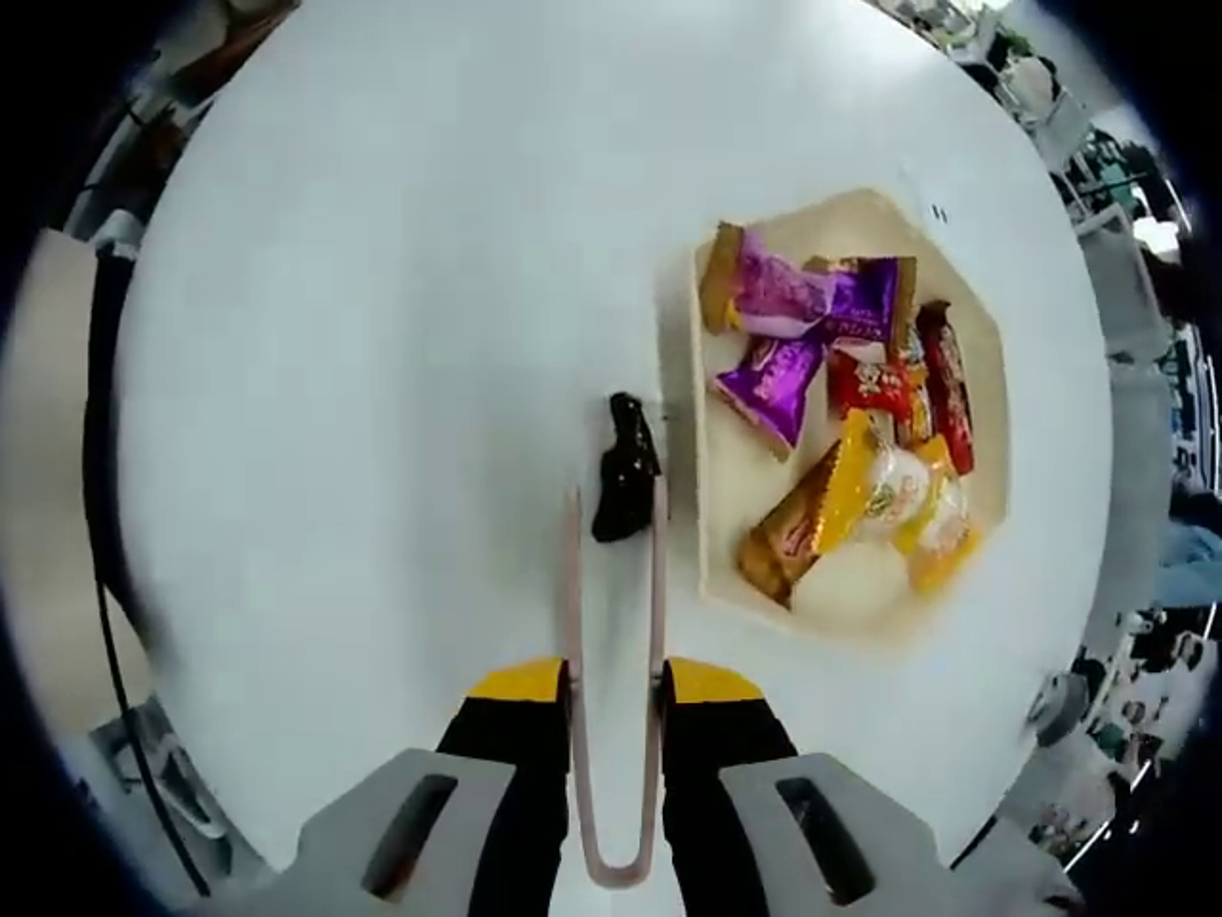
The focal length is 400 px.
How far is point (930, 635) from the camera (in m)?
0.182
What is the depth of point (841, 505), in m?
0.128
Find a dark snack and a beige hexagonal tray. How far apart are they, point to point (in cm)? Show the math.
Dark snack: pixel (631, 467), depth ≈ 13.8 cm
Beige hexagonal tray: pixel (854, 593), depth ≈ 14.9 cm
Difference across the image ≈ 11.3 cm
Depth difference = 14.9 - 13.8 = 1.1 cm
Distance = √(difference across the image² + depth difference²) = √(11.3² + 1.1²) = 11.4 cm
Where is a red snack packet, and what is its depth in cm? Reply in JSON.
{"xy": [948, 383], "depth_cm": 14.9}
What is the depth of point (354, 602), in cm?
13.7
